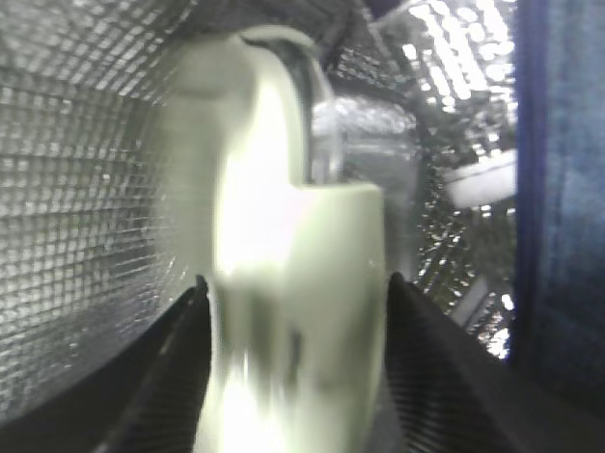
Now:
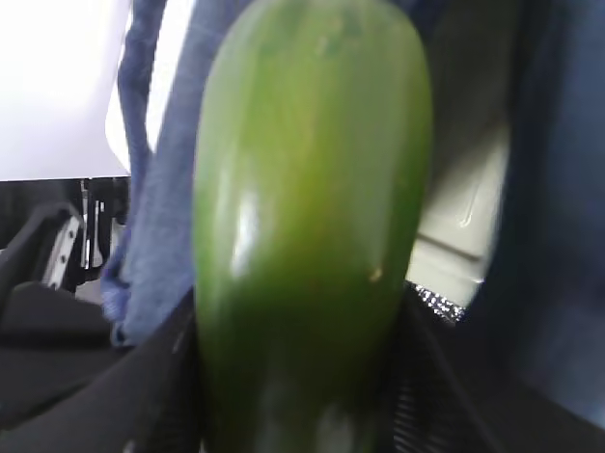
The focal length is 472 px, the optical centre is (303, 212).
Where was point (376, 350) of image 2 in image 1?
on the gripper
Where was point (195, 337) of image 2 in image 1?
on the gripper
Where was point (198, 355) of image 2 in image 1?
on the gripper
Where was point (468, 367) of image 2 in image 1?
on the gripper
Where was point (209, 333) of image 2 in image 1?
on the gripper
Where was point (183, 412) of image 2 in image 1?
on the gripper
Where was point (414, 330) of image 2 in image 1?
on the gripper
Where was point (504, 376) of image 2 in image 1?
on the gripper
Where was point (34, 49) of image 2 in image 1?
out of view
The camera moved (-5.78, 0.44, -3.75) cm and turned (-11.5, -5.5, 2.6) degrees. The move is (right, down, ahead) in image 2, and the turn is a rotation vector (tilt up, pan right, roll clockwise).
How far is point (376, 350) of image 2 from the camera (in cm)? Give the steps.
Same point in image 1: it moves with the camera, so can't triangulate
Depth ≈ 9.0 cm
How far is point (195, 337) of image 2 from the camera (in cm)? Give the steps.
Same point in image 1: it moves with the camera, so can't triangulate
Depth ≈ 9.3 cm
